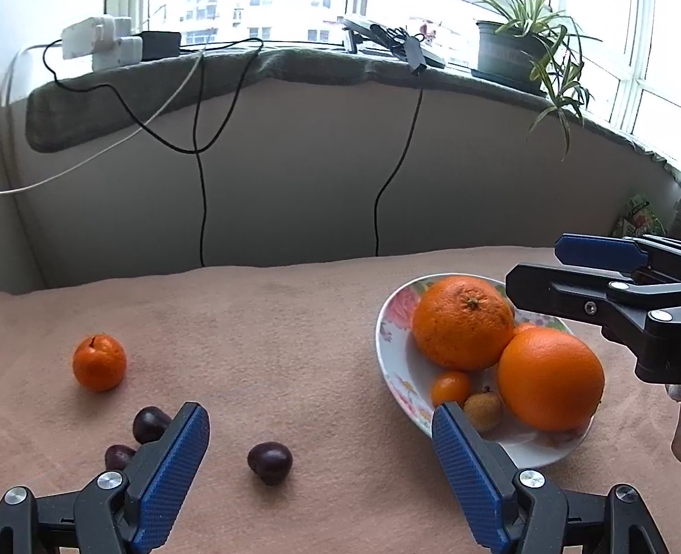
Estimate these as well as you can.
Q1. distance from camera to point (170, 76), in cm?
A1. 31.9 cm.

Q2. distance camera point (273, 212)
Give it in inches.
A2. 17.7 in.

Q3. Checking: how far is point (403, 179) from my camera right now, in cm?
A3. 48.0 cm.

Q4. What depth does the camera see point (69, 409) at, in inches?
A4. 7.2 in.

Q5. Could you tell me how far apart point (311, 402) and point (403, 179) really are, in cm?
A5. 35.4 cm.

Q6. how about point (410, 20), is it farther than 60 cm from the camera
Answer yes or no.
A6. Yes.

